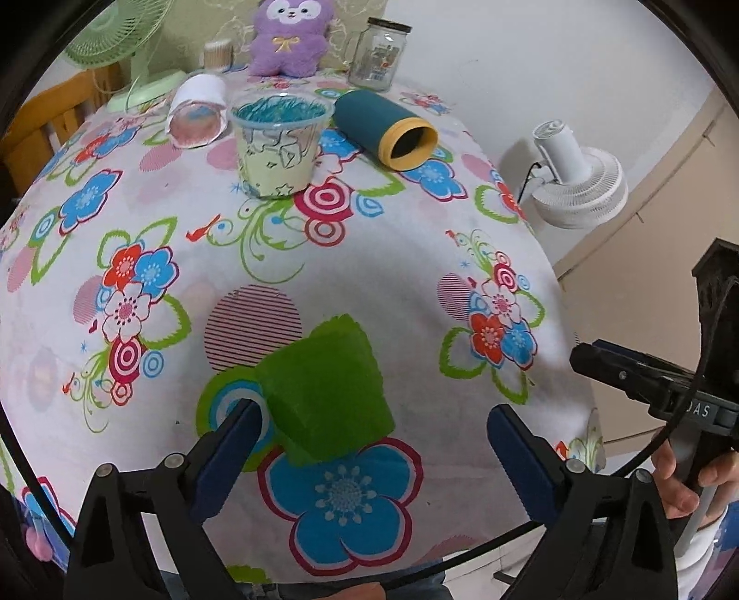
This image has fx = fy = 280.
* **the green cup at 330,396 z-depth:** 5.3 inches.
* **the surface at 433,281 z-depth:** 8.0 inches.
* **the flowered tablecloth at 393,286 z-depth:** 7.5 inches.
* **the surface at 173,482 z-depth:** 2.2 inches.
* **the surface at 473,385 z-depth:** 6.9 inches.
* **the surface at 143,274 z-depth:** 5.8 inches.
